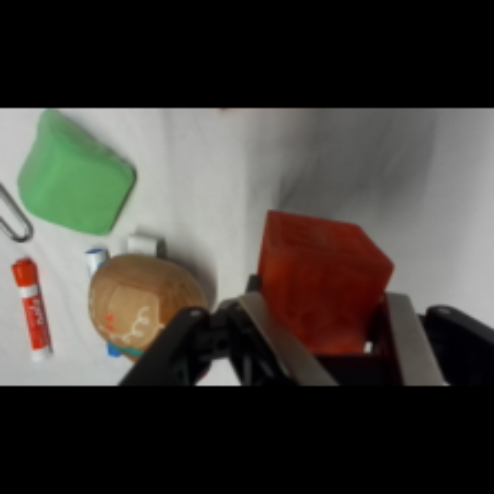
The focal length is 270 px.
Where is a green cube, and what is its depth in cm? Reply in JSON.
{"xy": [67, 179], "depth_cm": 21.6}
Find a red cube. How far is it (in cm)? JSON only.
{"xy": [325, 281], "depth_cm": 11.5}
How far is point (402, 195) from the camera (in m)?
0.223
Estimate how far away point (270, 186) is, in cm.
23.5
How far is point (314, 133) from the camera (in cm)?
21.9
